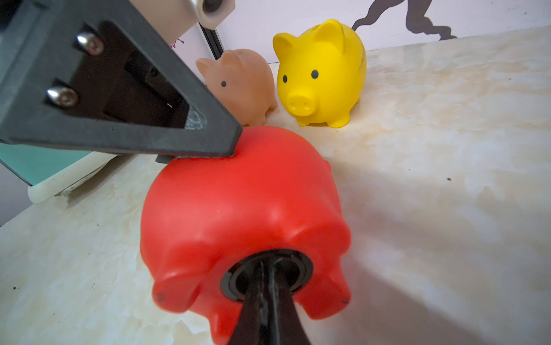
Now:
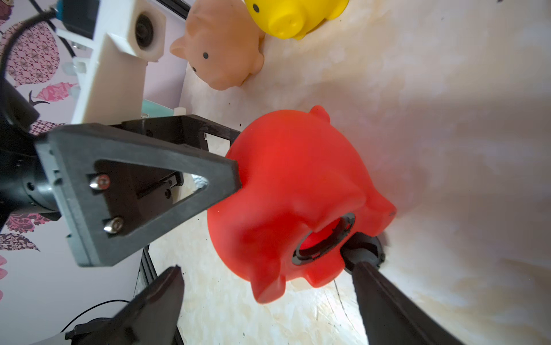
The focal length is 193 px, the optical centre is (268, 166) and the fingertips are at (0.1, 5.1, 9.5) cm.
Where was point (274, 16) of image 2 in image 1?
[295, 92]
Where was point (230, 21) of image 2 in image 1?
[257, 78]
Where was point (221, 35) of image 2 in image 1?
[245, 80]
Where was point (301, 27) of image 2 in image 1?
[310, 113]
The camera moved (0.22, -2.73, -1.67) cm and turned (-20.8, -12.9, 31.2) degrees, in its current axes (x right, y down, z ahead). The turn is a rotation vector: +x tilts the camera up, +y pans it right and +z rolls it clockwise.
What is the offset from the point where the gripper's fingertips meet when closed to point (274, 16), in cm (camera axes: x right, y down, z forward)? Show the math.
Same point in image 1: (295, 92)
Lens distortion: small, but non-square pixels can throw off triangulation
Estimated depth ≈ 18.2 cm
Right of the camera ≈ 0.6 cm
Down from the camera ≈ -13.1 cm
Offset = (right, down, depth) − fingertips = (0.6, -13.1, 18.2) − (0.1, 5.1, 9.5) = (0.5, -18.2, 8.7) cm
Would the fingertips close on that exact spot? no
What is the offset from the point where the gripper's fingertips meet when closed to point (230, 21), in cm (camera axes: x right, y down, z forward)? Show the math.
Same point in image 1: (257, 78)
Lens distortion: small, but non-square pixels can throw off triangulation
Estimated depth ≈ 24.3 cm
Right of the camera ≈ -4.7 cm
Down from the camera ≈ -16.9 cm
Offset = (right, down, depth) − fingertips = (-4.7, -16.9, 24.3) − (0.1, 5.1, 9.5) = (-4.8, -22.0, 14.8) cm
Would the fingertips close on that exact spot? no
